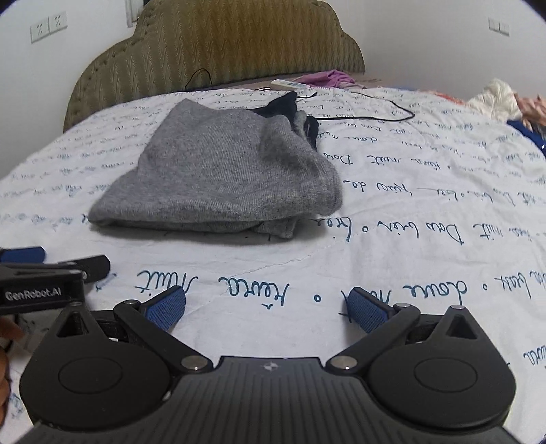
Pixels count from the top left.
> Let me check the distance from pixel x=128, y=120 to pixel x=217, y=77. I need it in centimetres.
Approximately 73.9 centimetres.
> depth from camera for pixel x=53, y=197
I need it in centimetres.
Its depth is about 25.9 centimetres.
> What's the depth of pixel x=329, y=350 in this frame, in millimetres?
Close to 119 millimetres.
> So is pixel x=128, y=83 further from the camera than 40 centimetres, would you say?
yes
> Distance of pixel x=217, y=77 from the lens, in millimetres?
1086 millimetres, roughly.
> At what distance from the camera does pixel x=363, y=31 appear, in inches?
Roughly 61.5 inches from the viewpoint.
